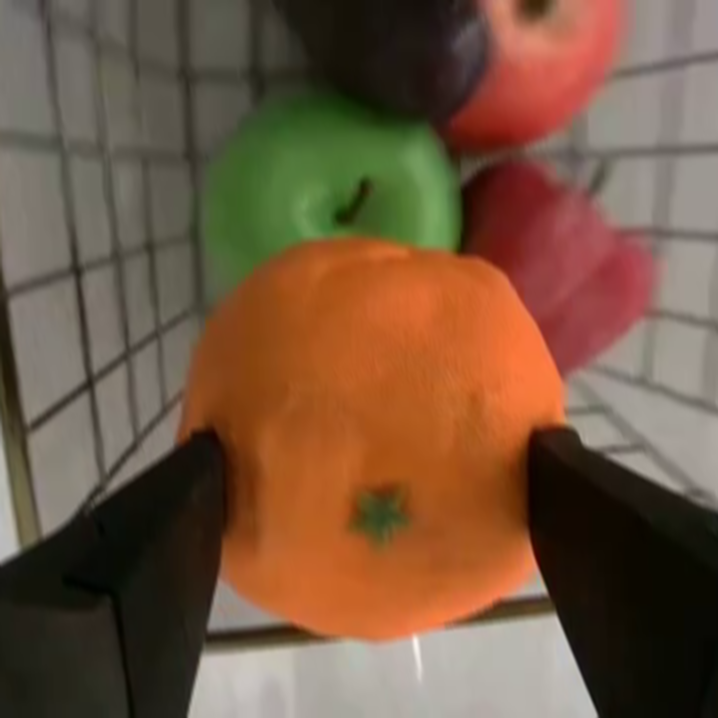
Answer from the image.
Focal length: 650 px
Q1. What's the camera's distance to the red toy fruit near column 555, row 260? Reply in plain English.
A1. The distance from the camera to the red toy fruit near column 555, row 260 is 19.3cm.

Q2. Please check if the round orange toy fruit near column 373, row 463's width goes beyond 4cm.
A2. Yes

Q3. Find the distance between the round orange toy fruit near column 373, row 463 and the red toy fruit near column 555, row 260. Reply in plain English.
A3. Measured in 3D, the distance from the round orange toy fruit near column 373, row 463 to the red toy fruit near column 555, row 260 is 12.1cm.

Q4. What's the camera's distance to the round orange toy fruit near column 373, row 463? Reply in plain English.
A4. The distance from the camera to the round orange toy fruit near column 373, row 463 is 9.7cm.

